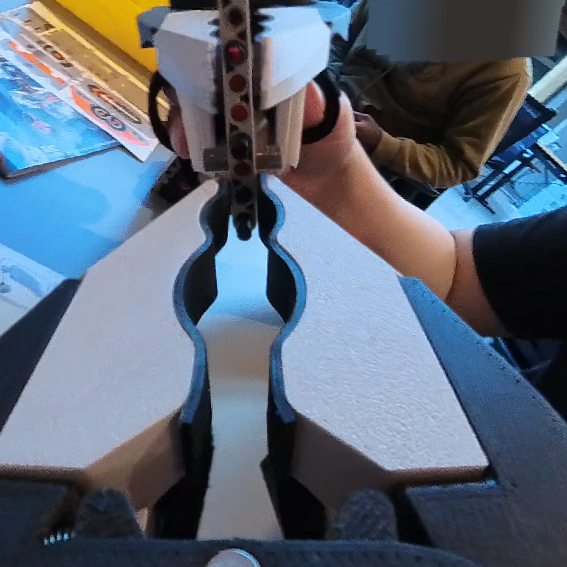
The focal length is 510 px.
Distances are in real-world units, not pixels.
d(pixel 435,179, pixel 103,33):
86 cm
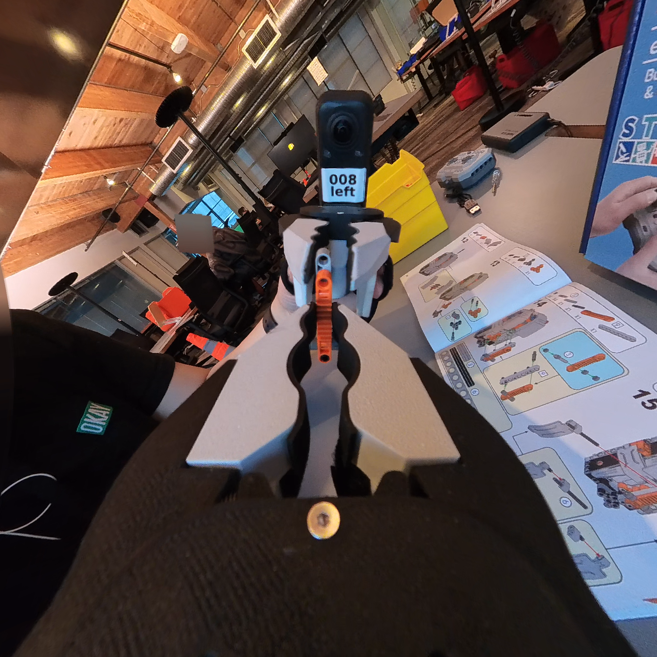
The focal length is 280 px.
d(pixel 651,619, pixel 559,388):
11 cm
